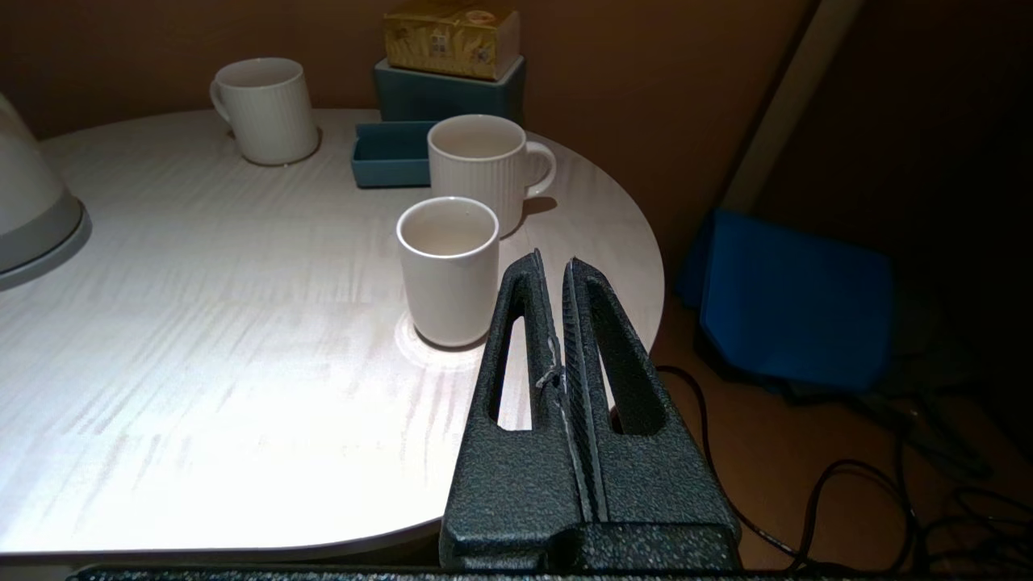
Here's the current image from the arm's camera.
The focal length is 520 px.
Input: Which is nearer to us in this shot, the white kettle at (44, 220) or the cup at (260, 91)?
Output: The white kettle
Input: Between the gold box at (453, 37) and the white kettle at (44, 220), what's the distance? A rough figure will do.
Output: 43 centimeters
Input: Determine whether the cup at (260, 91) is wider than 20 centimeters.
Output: No
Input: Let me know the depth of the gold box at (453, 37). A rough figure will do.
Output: 56 centimeters
